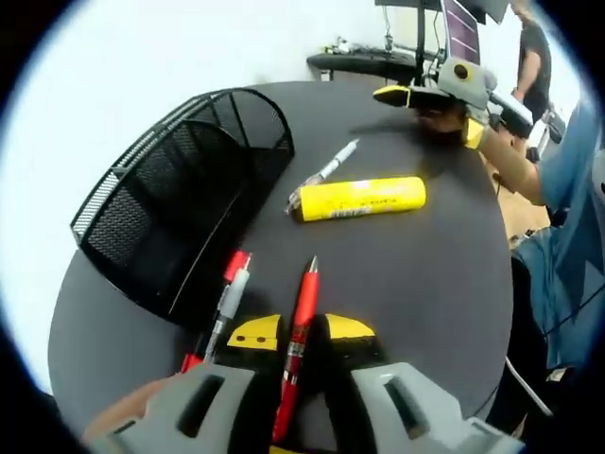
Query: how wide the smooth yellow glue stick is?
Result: ~0.028 meters.
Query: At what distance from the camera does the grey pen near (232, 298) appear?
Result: ~0.137 meters.
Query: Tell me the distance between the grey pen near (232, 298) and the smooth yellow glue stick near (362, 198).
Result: ~0.130 meters.
